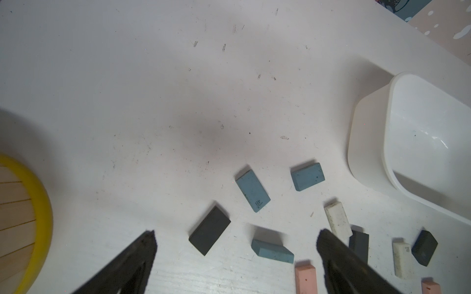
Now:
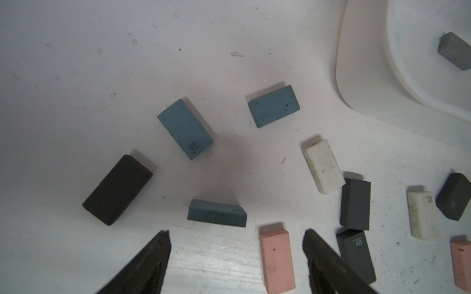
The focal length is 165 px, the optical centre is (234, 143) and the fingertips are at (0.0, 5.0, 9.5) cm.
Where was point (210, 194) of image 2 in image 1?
[264, 236]
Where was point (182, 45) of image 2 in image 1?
[251, 130]
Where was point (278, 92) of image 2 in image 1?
[311, 167]
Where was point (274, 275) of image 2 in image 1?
out of view
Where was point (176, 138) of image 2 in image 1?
[248, 197]
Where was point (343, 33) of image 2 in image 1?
[353, 128]
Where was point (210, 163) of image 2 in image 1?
[265, 214]
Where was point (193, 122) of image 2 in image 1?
[259, 186]
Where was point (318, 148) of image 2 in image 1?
[335, 208]
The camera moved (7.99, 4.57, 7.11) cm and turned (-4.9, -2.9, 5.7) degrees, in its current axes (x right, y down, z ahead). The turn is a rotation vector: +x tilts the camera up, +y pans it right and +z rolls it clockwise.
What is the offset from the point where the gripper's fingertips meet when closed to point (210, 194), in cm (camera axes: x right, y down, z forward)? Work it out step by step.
In image 1: (264, 236)
Lens distortion: small
Corrected for the turn = (264, 236) rotated by (4.9, 2.9, -5.7) degrees = (279, 216)
Parallax in x = 279 - 210 = 69 px
Pixels from centre = 279 - 234 = 45 px
Depth = (focal length × move right - pixels from centre × move ahead) / parallax = (165 × 7.99 - 45 × 7.11) / 69 = (1318.35 - 319.95) / 69 = 998.4 / 69 = 14.5 cm
Right of the camera ≈ -2.1 cm
Down from the camera ≈ 4.2 cm
From the fingertips = (right, down, depth) - fingertips = (-2.1, 4.2, 14.5) - (0.0, 5.0, 9.5) = (-2.1, -0.8, 5.0) cm
Would closing now pinch that exact spot? no
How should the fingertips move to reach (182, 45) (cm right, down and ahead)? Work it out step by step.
In image 1: (251, 130)
Lens distortion: small
Corrected for the turn = (251, 130) rotated by (4.9, 2.9, -5.7) degrees = (258, 113)
Parallax in x = 258 - 182 = 76 px
Pixels from centre = 258 - 234 = 24 px
Depth = (focal length × move right - pixels from centre × move ahead) / parallax = (165 × 7.99 - 24 × 7.11) / 76 = (1318.35 - 170.64) / 76 = 1147.71 / 76 = 15.1 cm
Right of the camera ≈ -4.7 cm
Down from the camera ≈ -8.4 cm
From the fingertips = (right, down, depth) - fingertips = (-4.7, -8.4, 15.1) - (0.0, 5.0, 9.5) = (-4.7, -13.4, 5.6) cm
Would closing now pinch that exact spot? no
